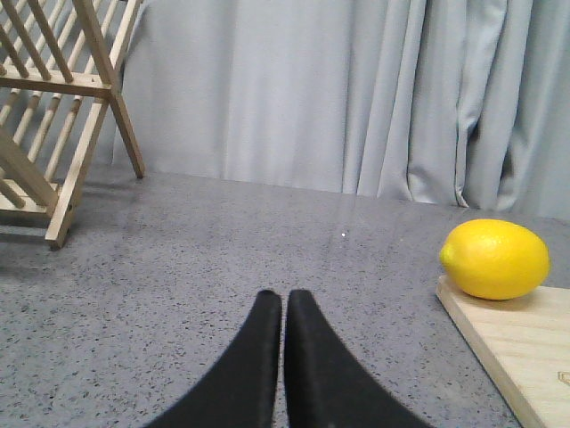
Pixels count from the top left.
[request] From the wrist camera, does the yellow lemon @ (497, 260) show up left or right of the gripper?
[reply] right
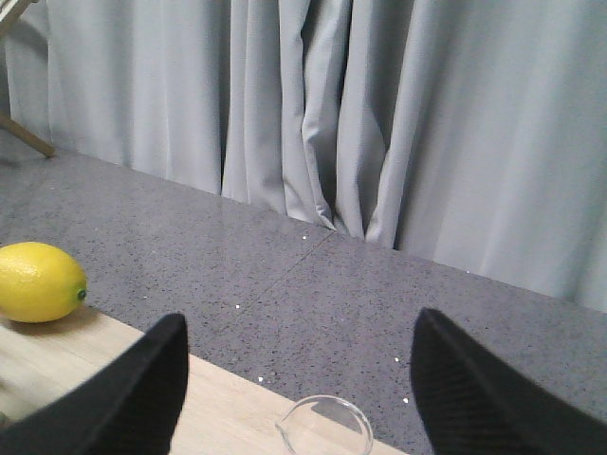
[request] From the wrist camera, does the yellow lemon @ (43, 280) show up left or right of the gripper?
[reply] left
